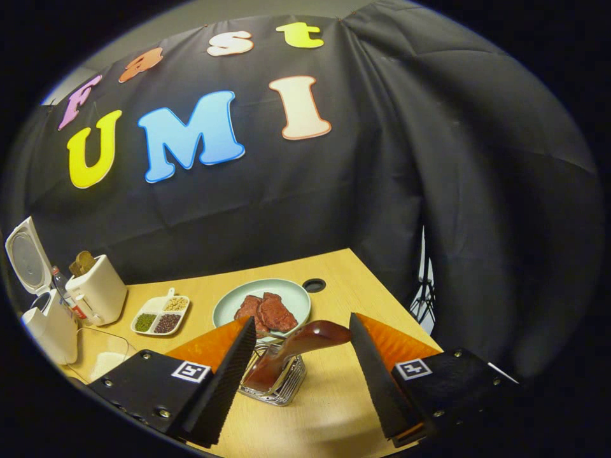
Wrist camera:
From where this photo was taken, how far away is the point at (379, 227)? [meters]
around 0.664 m

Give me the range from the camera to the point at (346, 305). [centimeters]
around 37.2 cm

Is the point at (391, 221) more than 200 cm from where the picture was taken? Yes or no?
no

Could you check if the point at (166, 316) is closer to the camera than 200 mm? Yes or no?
no

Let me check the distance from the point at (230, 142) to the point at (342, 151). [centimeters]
around 34.4 cm

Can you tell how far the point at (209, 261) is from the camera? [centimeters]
around 61.5 cm

